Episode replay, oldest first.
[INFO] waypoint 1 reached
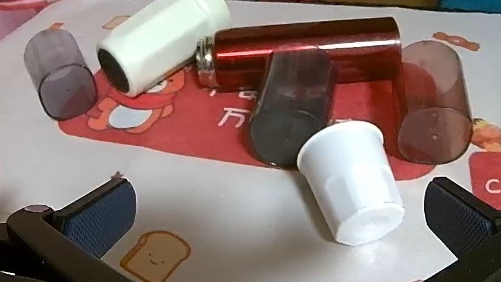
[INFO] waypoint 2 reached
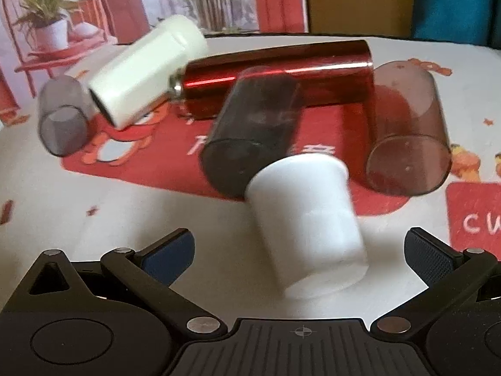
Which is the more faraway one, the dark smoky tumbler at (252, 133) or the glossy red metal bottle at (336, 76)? The glossy red metal bottle
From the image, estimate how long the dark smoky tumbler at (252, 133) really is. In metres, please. 0.113 metres
